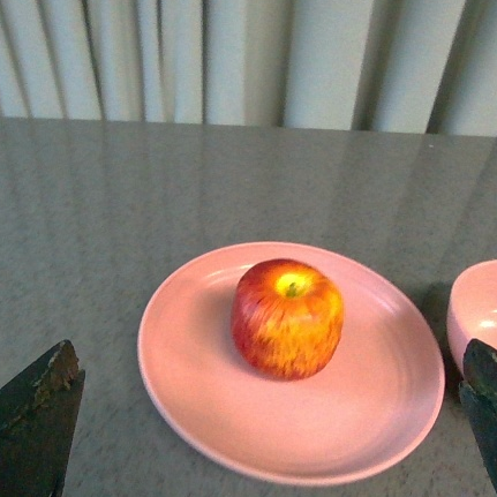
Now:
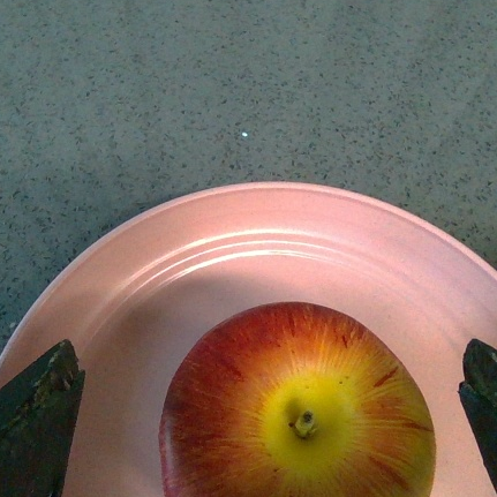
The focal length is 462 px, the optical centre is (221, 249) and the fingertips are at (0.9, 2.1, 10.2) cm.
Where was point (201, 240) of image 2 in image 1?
[244, 263]
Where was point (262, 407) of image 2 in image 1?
[277, 281]
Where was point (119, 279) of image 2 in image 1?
[203, 275]
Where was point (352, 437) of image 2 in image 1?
[309, 290]
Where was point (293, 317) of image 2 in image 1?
[288, 261]
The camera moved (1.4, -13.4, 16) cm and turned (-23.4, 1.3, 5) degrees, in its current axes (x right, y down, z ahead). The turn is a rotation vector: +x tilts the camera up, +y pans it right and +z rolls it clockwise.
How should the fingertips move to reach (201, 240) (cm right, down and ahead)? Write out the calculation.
In image 1: (244, 263)
Lens distortion: small
Without the rotation = (244, 263) rotated by (23.4, -1.3, -5) degrees = (227, 64)
Disparity in y = 64 − 240 = -176 px
Pixels from centre = 64 − 249 = -185 px
Depth = (focal length × move down − pixels from centre × move ahead) ÷ disparity = (462 × (-13.4) − (-185) × 16) ÷ (-176) = (-6190.8 − (-2960)) ÷ (-176) = -3230.8 ÷ (-176) = 18.4 cm
Right of the camera = (x − centre x) × depth ÷ focal length = (201 − 221) × 18.4 ÷ 462 = -0.8 cm
Down from the camera = (y − centre y) × depth ÷ focal length = (240 − 249) × 18.4 ÷ 462 = -0.4 cm
From the fingertips = (right, down, depth) − fingertips = (-0.8, -0.4, 18.4) − (0.9, 2.1, 10.2) = (-1.7, -2.5, 8.2) cm
If I closed now, would that point be between the fingertips? no
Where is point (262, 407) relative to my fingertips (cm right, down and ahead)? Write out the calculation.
In image 1: (277, 281)
Lens distortion: small
Without the rotation = (277, 281) rotated by (23.4, -1.3, -5) degrees = (263, 81)
Disparity in y = 81 − 407 = -326 px
Pixels from centre = 81 − 249 = -168 px
Depth = (focal length × move down − pixels from centre × move ahead) ÷ disparity = (462 × (-13.4) − (-168) × 16) ÷ (-326) = (-6190.8 − (-2688)) ÷ (-326) = -3502.8 ÷ (-326) = 10.7 cm
Right of the camera = (x − centre x) × depth ÷ focal length = (262 − 221) × 10.7 ÷ 462 = 0.9 cm
Down from the camera = (y − centre y) × depth ÷ focal length = (407 − 249) × 10.7 ÷ 462 = 3.7 cm
From the fingertips = (right, down, depth) − fingertips = (0.9, 3.7, 10.7) − (0.9, 2.1, 10.2) = (0.0, 1.6, 0.5) cm
If I closed now, would that point be between the fingertips? maybe
